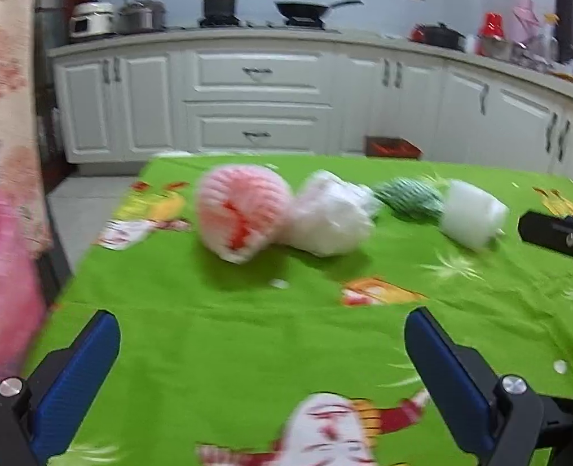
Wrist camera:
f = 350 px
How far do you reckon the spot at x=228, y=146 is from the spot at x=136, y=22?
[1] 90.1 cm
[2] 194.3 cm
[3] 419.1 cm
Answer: [1]
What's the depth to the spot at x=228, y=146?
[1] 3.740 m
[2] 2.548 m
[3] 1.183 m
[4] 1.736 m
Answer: [4]
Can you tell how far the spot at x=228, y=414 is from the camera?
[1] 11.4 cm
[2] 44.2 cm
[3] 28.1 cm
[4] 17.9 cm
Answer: [4]
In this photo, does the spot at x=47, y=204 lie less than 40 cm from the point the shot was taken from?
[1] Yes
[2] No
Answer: [2]
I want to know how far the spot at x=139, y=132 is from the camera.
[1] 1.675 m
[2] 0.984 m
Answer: [1]
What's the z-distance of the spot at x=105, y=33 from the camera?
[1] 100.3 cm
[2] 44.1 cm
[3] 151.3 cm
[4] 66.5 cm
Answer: [3]
